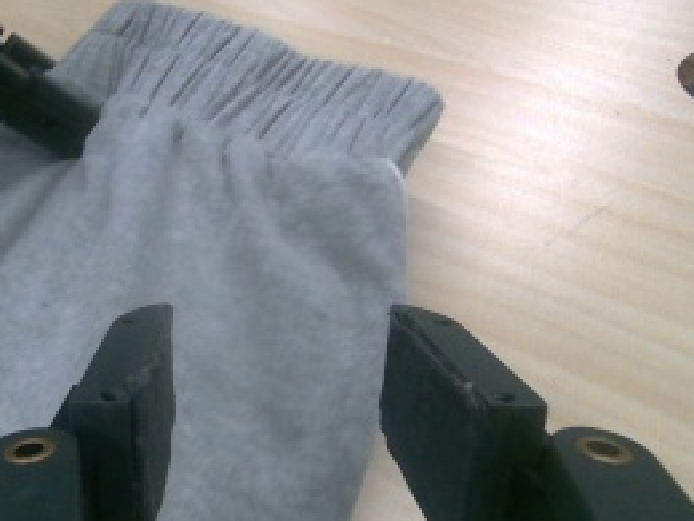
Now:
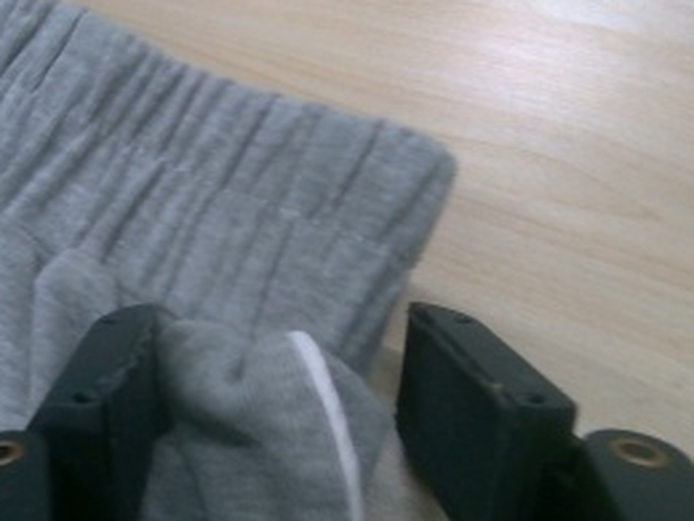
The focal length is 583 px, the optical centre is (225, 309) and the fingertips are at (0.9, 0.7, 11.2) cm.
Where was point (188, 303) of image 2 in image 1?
[303, 151]
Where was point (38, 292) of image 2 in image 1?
[226, 156]
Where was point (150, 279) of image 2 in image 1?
[281, 145]
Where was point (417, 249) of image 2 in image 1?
[425, 136]
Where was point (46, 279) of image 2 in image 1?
[229, 150]
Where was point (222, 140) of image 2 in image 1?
[325, 85]
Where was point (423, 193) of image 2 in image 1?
[430, 110]
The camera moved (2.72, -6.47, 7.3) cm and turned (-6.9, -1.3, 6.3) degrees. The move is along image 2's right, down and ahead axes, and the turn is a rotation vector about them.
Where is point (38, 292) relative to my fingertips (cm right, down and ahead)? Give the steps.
In image 1: (226, 156)
Lens distortion: small
Without the rotation = (226, 156) rotated by (6.9, 1.3, -6.3) degrees = (218, 78)
Parallax in y = 78 − 292 = -214 px
Pixels from centre = 78 − 309 = -231 px
Depth = (focal length × move down − pixels from centre × move ahead) ÷ parallax = (583 × (-6.47) − (-231) × 7.3) ÷ (-214) = (-3772.01 − (-1686.3)) ÷ (-214) = -2085.71 ÷ (-214) = 9.7 cm
Right of the camera = (x − centre x) × depth ÷ focal length = (38 − 225) × 9.7 ÷ 583 = -3.1 cm
Down from the camera = (y − centre y) × depth ÷ focal length = (292 − 309) × 9.7 ÷ 583 = -0.3 cm
Offset = (right, down, depth) − fingertips = (-3.1, -0.3, 9.7) − (0.9, 0.7, 11.2) = (-4.0, -1.0, -1.5) cm
Is that point where the fingertips would close? maybe
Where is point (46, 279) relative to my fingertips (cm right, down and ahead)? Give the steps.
In image 1: (229, 150)
Lens distortion: small
Without the rotation = (229, 150) rotated by (6.9, 1.3, -6.3) degrees = (220, 72)
Parallax in y = 72 − 279 = -207 px
Pixels from centre = 72 − 309 = -237 px
Depth = (focal length × move down − pixels from centre × move ahead) ÷ parallax = (583 × (-6.47) − (-237) × 7.3) ÷ (-207) = (-3772.01 − (-1730.1)) ÷ (-207) = -2041.91 ÷ (-207) = 9.9 cm
Right of the camera = (x − centre x) × depth ÷ focal length = (46 − 225) × 9.9 ÷ 583 = -3.0 cm
Down from the camera = (y − centre y) × depth ÷ focal length = (279 − 309) × 9.9 ÷ 583 = -0.5 cm
Offset = (right, down, depth) − fingertips = (-3.0, -0.5, 9.9) − (0.9, 0.7, 11.2) = (-3.9, -1.2, -1.3) cm
Is that point where the fingertips would close? maybe
